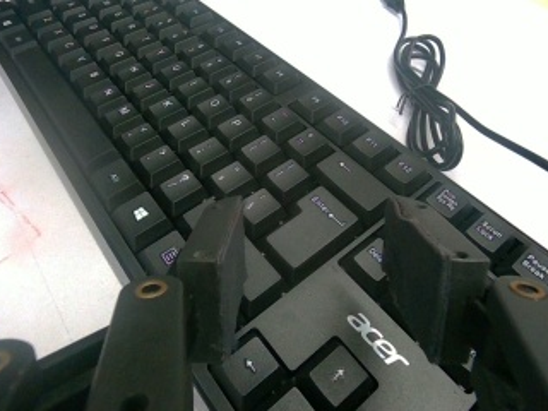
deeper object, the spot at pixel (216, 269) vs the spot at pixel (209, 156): the spot at pixel (209, 156)
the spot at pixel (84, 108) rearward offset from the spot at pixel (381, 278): 5.9 cm
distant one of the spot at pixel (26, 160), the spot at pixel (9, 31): the spot at pixel (9, 31)
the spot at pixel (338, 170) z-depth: 15.6 cm
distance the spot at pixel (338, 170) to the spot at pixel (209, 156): 5.5 cm
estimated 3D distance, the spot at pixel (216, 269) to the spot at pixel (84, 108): 15.5 cm
